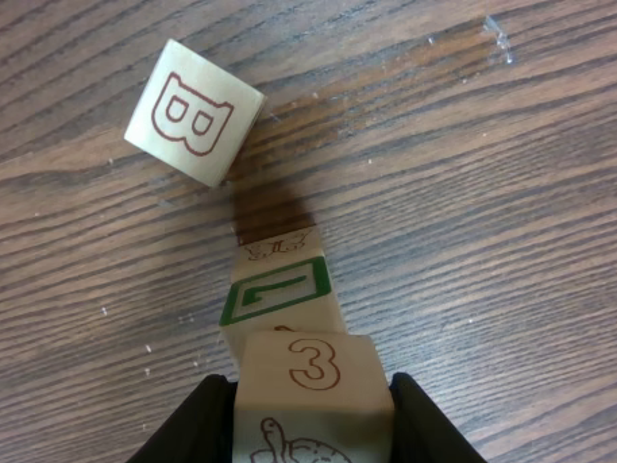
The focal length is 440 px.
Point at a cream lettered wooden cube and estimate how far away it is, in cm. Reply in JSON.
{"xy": [200, 105], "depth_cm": 11.9}
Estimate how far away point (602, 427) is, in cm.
19.3
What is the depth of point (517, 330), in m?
0.177
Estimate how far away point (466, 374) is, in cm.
18.3
